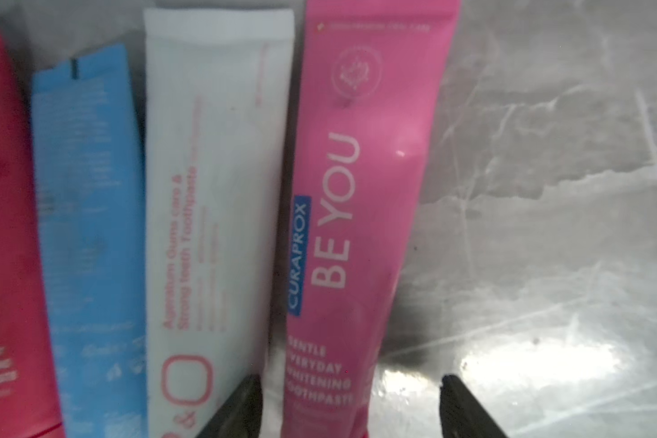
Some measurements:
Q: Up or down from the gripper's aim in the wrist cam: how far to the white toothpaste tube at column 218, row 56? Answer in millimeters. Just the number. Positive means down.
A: -88
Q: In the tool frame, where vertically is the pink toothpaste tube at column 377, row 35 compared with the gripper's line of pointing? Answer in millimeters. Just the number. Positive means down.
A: -93
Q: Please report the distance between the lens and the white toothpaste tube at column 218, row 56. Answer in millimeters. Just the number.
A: 88
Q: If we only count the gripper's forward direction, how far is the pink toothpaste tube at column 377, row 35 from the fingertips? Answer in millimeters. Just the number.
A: 30
